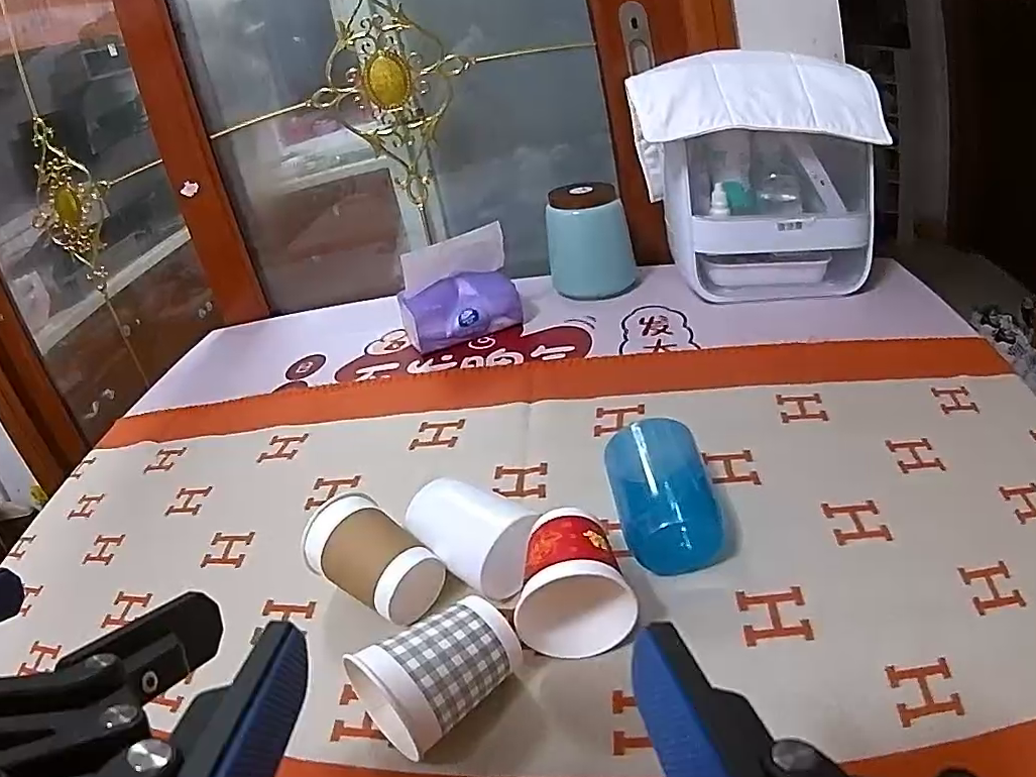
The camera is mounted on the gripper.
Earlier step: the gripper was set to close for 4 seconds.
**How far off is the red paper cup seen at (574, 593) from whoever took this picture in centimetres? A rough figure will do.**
35

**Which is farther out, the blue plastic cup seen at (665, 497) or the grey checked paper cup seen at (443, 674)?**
blue plastic cup

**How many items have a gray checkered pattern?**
There is one item with a gray checkered pattern.

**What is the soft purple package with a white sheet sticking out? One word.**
Tissues

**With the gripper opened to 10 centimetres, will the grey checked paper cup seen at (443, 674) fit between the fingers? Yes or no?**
yes

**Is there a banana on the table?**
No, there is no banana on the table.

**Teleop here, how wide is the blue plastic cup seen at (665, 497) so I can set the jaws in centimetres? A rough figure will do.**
7

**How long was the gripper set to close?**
4 seconds

